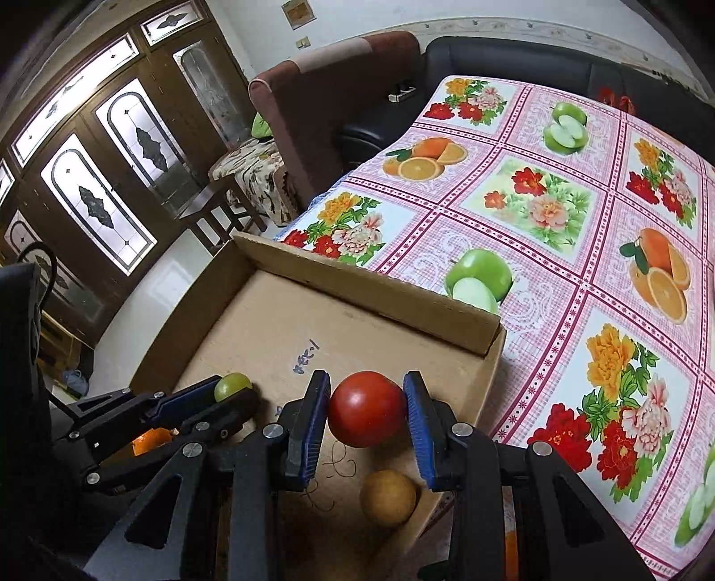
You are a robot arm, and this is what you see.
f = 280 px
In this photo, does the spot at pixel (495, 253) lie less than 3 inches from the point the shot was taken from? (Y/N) N.
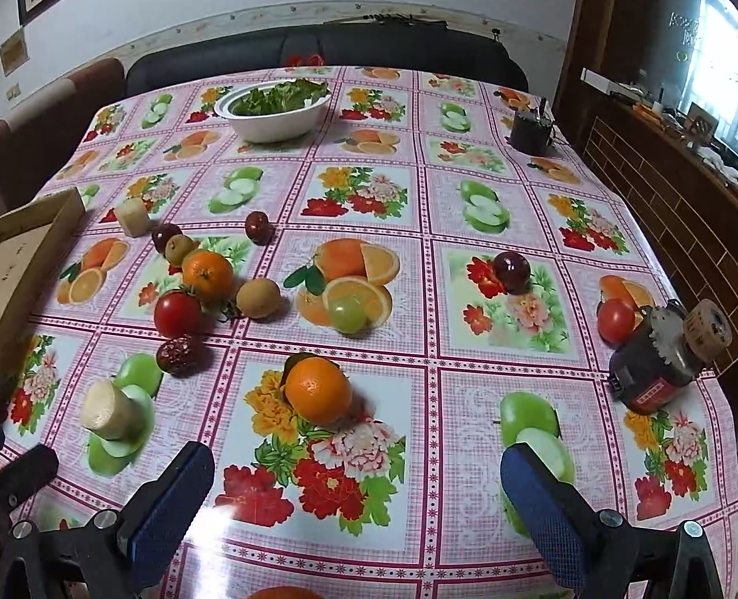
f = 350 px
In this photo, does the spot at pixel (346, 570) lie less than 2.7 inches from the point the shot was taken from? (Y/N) N.
